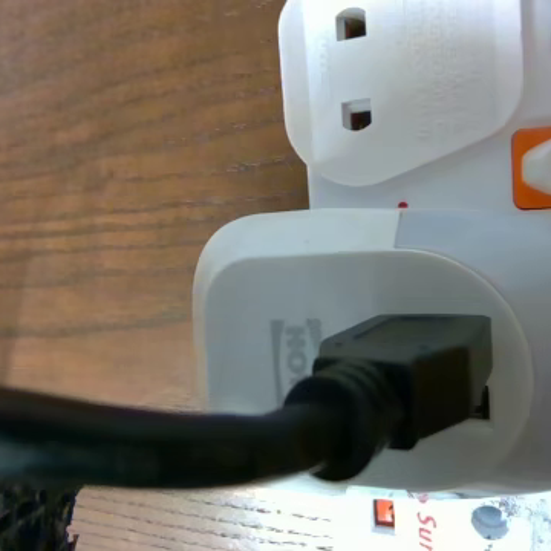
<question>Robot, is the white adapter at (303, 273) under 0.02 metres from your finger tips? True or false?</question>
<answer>False.</answer>
